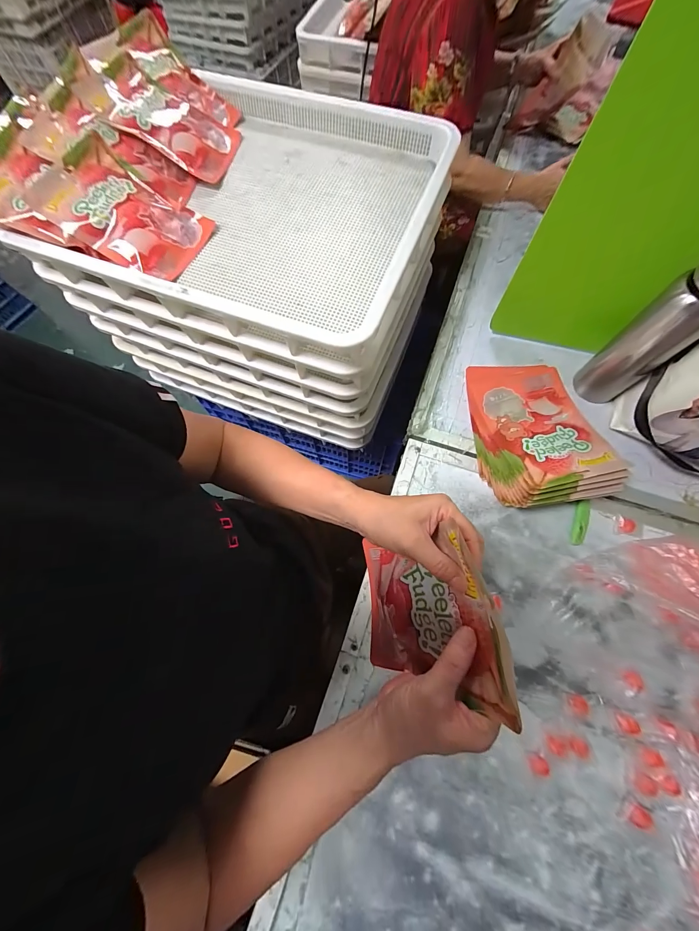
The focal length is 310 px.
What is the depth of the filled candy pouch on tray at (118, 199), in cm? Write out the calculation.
Opposite edges: (52, 168), (185, 269)
True span: about 25.9 cm
Span in pixels = sqrt((185 - 52)^2 + (269 - 168)^2) = 167 px
Distance = focal length * true span / span in pixels = 310 * 25.9 / 167 = 48.1 cm
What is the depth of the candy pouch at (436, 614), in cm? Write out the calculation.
Opposite edges: (451, 524), (476, 711)
True span: about 19.6 cm
Span in pixels = sqrt((476 - 451)^2 + (711 - 524)^2) = 189 px
Distance = focal length * true span / span in pixels = 310 * 19.6 / 189 = 32.1 cm
